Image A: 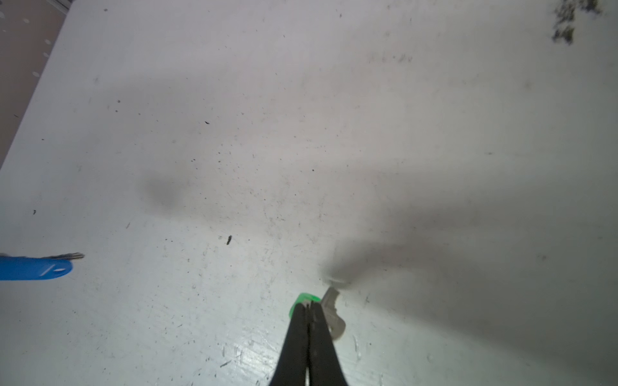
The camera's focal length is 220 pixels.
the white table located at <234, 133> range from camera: 228 mm
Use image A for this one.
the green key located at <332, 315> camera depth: 154 mm
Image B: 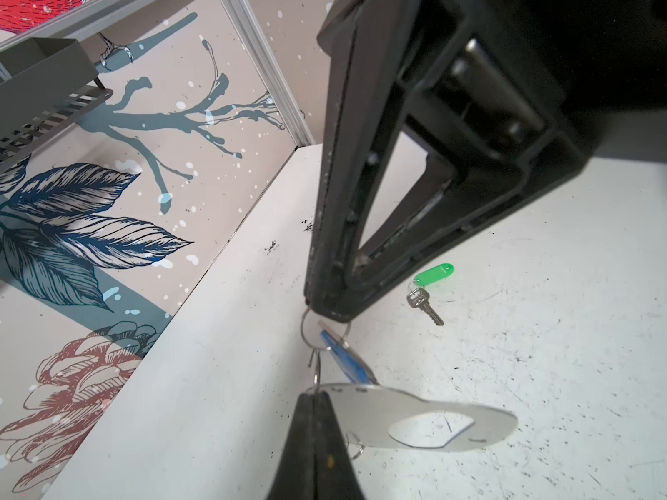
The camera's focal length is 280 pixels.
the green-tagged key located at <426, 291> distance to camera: 359 mm
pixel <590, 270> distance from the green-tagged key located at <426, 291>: 156 mm
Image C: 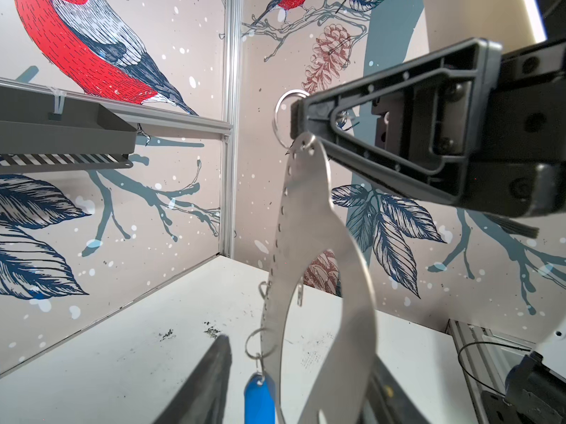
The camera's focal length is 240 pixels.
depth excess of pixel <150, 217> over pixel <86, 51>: 181 mm
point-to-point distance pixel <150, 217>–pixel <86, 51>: 347 mm
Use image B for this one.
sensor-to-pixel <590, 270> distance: 304 mm
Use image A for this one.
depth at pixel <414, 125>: 165 mm
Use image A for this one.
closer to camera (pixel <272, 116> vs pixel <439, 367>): pixel <439, 367>
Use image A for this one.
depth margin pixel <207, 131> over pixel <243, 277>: 57 mm
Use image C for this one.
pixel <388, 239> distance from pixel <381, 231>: 27 mm
